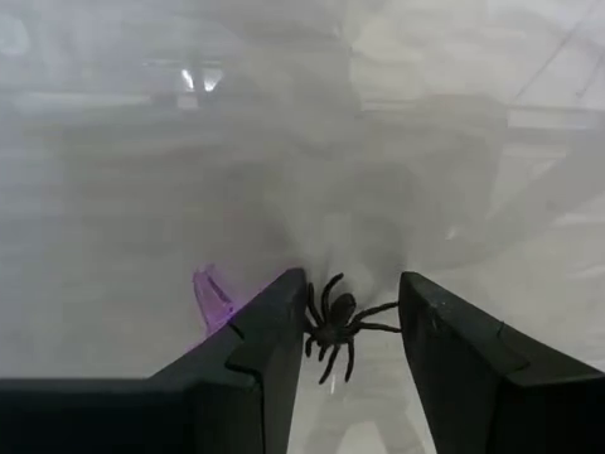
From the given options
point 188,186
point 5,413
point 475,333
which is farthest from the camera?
point 188,186

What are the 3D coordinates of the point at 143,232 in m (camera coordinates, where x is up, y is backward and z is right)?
(-0.001, -0.095, -0.036)

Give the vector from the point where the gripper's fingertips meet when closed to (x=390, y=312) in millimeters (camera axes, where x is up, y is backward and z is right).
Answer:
(-5, -3, 8)

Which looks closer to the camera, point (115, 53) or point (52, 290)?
point (115, 53)

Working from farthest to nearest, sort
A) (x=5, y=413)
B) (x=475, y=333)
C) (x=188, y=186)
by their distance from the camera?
(x=188, y=186) → (x=475, y=333) → (x=5, y=413)

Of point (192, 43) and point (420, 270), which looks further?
point (420, 270)

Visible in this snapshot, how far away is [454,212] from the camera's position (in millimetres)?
99

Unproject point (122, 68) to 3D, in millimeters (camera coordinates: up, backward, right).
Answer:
(31, -81, -35)

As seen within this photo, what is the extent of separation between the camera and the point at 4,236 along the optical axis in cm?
9.5

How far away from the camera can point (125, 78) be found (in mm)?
82

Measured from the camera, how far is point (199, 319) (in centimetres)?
10.7

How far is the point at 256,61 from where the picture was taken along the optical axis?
82 millimetres

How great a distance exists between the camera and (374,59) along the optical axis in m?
0.083

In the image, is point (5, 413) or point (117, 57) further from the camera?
point (117, 57)

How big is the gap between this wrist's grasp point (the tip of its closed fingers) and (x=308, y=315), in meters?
0.016

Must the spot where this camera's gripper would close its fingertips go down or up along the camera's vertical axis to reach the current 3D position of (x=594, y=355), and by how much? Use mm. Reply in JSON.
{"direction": "down", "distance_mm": 22}

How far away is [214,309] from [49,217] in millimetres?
43

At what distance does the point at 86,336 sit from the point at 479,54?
0.377 feet

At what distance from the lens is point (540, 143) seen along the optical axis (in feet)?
0.304

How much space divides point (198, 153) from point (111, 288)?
0.133 ft

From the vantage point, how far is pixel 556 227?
10.3 cm

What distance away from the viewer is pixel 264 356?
6.4 centimetres

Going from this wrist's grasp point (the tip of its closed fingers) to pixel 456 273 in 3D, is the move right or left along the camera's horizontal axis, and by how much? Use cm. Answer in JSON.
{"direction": "right", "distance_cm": 2.5}

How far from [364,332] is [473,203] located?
0.045 meters

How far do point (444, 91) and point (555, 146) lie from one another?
3.1cm

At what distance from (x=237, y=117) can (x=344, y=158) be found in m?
0.025

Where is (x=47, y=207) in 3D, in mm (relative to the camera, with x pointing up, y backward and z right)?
(4, -93, -56)
